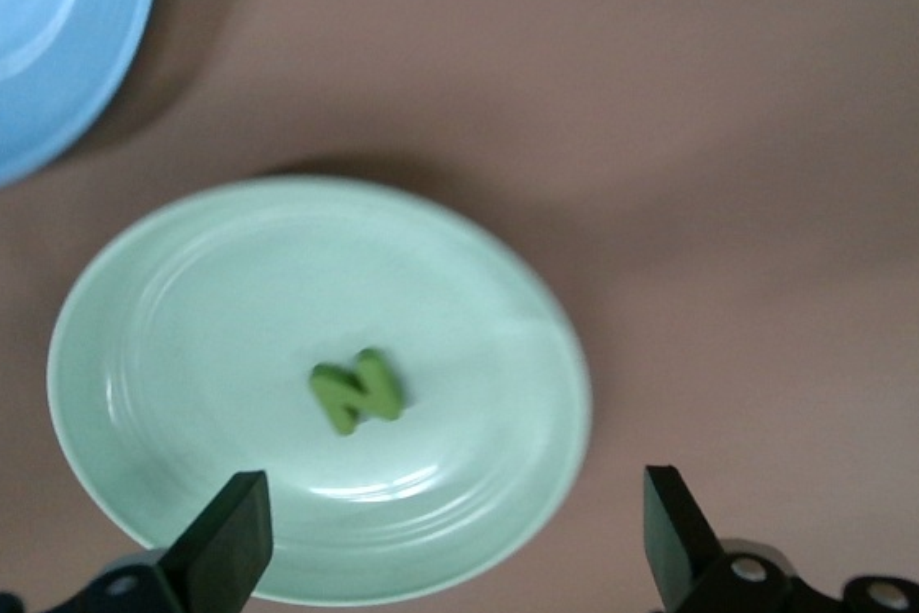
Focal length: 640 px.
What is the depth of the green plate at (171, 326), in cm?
22.6
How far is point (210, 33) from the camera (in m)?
0.196
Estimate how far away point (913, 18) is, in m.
0.202
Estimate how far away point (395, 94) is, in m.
0.205
